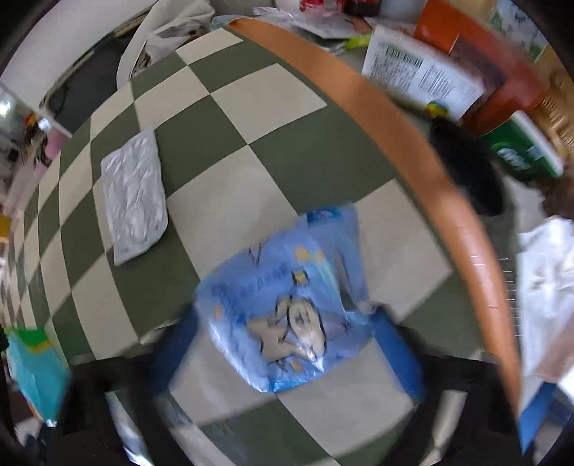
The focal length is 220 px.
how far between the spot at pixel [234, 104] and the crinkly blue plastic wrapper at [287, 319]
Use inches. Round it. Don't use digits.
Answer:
seven inches
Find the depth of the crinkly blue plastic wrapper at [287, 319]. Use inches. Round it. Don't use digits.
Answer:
four inches
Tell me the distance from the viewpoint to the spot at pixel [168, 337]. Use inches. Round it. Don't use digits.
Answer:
three inches
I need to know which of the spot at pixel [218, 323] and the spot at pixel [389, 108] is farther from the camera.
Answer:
the spot at pixel [389, 108]
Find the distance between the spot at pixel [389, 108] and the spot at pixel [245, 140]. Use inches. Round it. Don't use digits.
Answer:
four inches
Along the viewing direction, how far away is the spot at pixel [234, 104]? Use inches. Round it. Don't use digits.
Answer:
six inches
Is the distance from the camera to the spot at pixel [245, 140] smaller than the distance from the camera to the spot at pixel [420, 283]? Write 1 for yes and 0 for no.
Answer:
0
